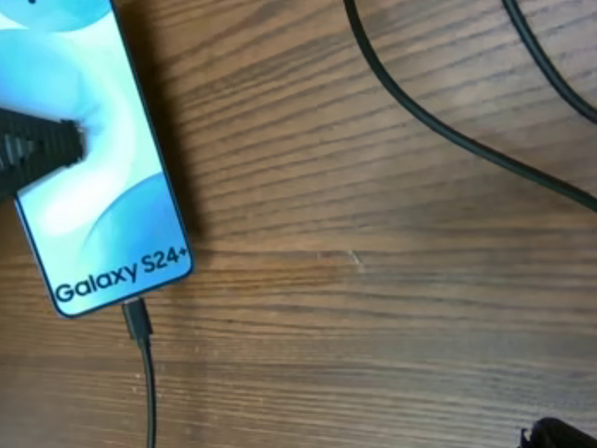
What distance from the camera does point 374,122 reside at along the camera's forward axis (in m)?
0.28

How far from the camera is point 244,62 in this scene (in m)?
0.29

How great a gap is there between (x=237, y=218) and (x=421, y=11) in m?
0.14

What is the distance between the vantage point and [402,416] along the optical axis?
0.966 ft

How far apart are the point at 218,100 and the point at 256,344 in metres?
0.14

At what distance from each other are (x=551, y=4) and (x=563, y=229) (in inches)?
3.75

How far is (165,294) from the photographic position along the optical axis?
338 mm

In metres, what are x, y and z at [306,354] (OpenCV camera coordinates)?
(0.004, 0.073, 0.309)

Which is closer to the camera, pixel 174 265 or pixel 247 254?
pixel 174 265

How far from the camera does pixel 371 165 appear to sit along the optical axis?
279mm

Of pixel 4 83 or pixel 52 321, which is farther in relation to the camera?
pixel 52 321

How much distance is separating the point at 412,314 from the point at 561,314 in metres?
0.07

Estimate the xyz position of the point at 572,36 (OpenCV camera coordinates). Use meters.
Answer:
(0.113, -0.077, 0.241)

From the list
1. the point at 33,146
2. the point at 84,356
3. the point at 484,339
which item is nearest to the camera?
the point at 33,146

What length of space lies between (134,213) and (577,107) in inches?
8.18

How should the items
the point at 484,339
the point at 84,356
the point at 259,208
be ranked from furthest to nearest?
the point at 84,356
the point at 259,208
the point at 484,339

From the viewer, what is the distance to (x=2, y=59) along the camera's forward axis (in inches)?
9.88

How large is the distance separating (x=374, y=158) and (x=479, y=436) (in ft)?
0.49

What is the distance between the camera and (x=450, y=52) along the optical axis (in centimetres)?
25.9

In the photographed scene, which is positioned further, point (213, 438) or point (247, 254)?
point (213, 438)

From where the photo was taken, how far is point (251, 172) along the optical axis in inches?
11.95

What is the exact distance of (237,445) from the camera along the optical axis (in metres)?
0.34

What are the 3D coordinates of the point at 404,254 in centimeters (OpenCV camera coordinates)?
(5.2, 1.5, 28.1)
